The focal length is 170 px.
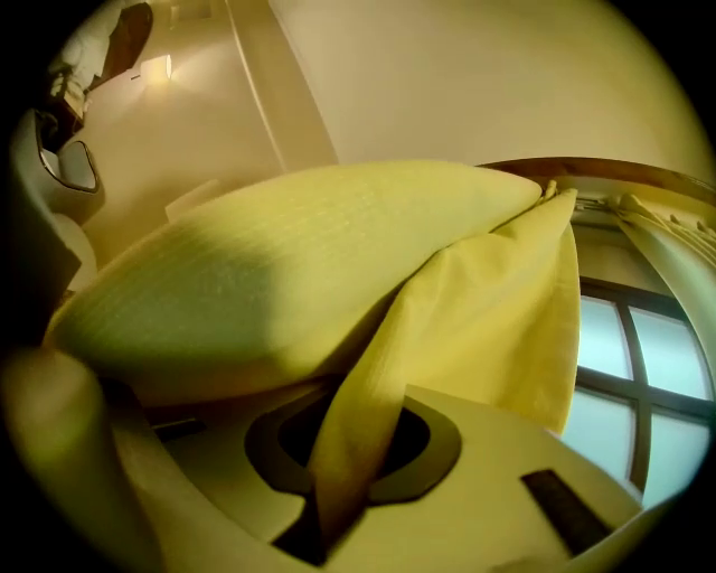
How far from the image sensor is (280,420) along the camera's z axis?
0.056 metres
